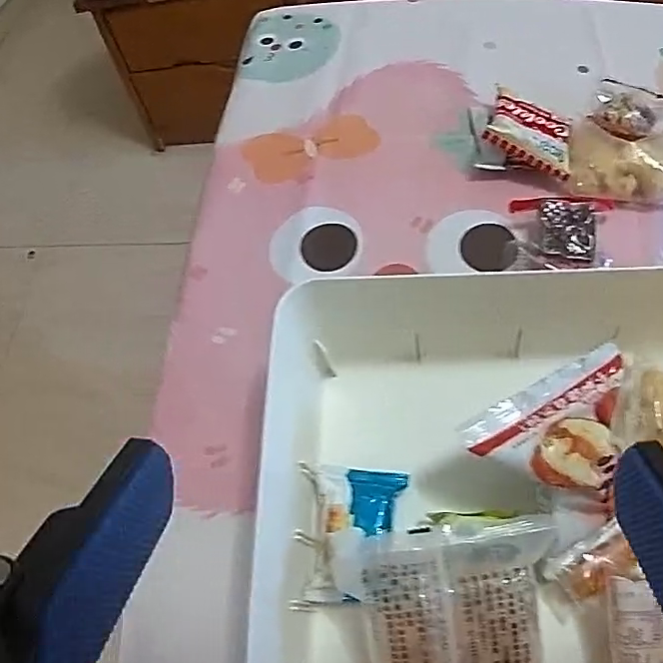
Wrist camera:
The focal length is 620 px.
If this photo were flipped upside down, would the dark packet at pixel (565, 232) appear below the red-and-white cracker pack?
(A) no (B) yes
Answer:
A
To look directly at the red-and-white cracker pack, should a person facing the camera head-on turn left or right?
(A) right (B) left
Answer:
B
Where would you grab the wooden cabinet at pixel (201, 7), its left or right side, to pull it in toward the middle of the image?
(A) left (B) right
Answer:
B
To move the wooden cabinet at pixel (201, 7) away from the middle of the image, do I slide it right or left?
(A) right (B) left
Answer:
B
